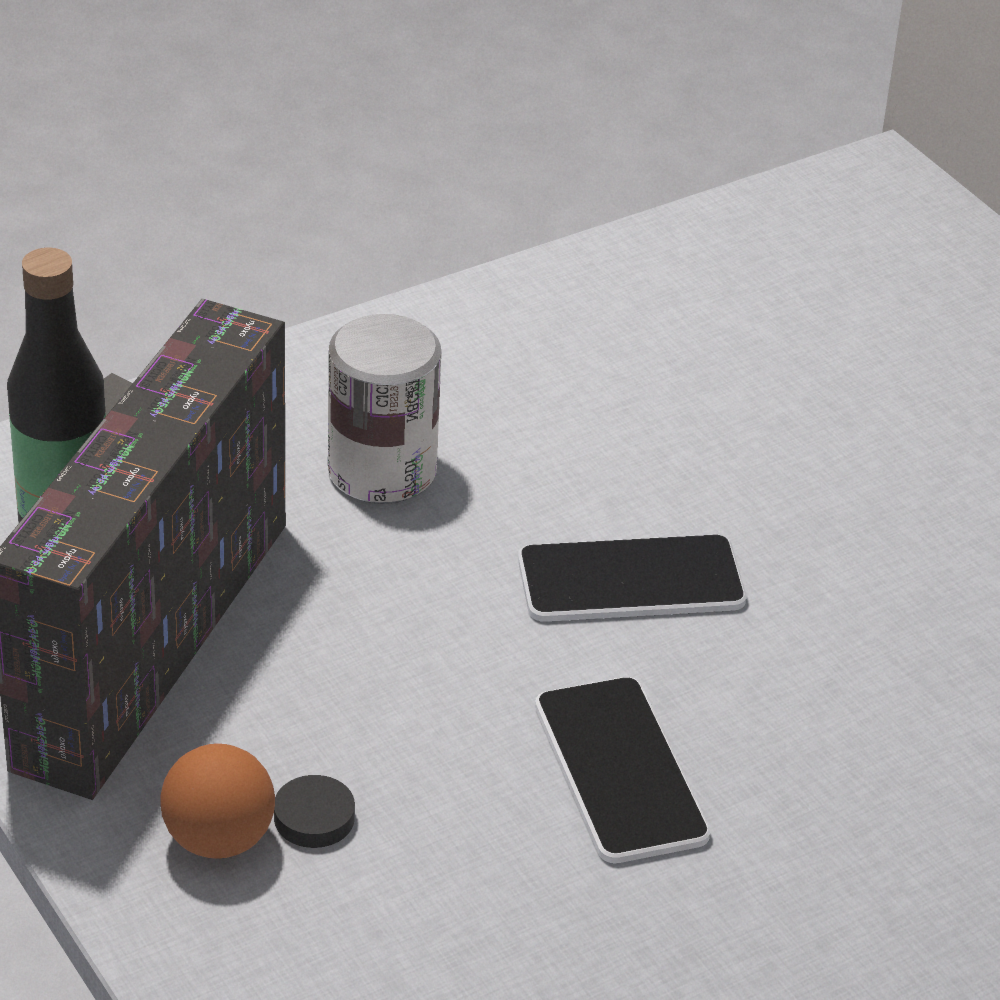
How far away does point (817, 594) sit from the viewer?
191.3cm

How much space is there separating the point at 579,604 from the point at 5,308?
1.607m

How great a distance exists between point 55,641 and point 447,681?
279 mm

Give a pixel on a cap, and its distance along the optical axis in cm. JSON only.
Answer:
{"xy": [314, 811], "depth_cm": 173.0}

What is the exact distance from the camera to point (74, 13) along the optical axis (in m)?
3.827

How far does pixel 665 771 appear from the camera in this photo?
1773mm

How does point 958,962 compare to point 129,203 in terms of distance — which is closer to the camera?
point 958,962

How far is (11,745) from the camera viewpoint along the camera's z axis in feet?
5.716

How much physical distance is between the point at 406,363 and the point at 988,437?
16.94 inches

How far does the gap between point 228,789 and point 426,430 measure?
35.2 centimetres

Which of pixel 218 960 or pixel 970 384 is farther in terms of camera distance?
pixel 970 384

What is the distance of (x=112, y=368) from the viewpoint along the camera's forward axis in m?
3.265

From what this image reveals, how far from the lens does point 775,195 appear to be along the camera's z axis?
7.414 feet

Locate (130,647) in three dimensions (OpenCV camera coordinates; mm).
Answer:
(-219, 88, 1733)

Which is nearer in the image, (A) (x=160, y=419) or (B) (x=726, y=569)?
(A) (x=160, y=419)

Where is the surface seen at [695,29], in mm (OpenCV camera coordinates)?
(259, -623, 3865)

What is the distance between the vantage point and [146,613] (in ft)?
5.718

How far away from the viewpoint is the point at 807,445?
2.030m

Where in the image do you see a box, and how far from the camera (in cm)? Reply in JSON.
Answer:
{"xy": [141, 547], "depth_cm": 170.6}
